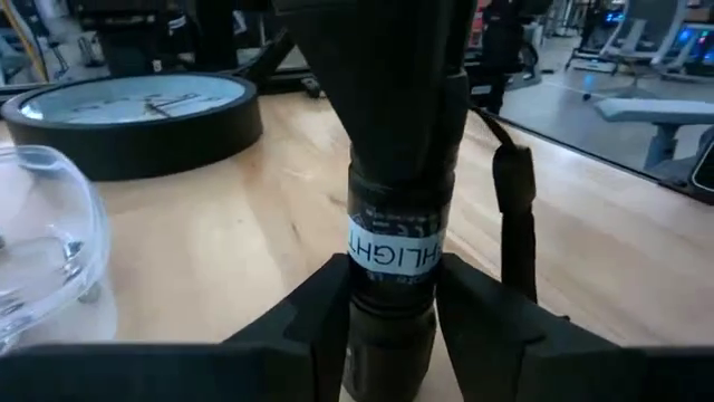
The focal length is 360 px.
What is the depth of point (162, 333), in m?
0.150
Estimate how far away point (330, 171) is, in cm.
29.3
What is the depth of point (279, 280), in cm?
18.1
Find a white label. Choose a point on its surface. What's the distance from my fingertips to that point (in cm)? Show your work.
Where the fingertips would meet: at (393, 268), depth: about 11.0 cm
White label: at (391, 255), depth: about 8.8 cm
Forward = object depth - fingertip depth = 8.8 - 11.0 = -2.2 cm
Right of the fingertips: about -0.3 cm
Down from the fingertips: about -0.7 cm
Distance = sqrt(forward^2 + right^2 + down^2) = sqrt((-2.2)^2 + (-0.3)^2 + (-0.7)^2) = 2.3 cm
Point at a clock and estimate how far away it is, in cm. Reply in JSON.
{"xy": [150, 126], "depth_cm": 24.4}
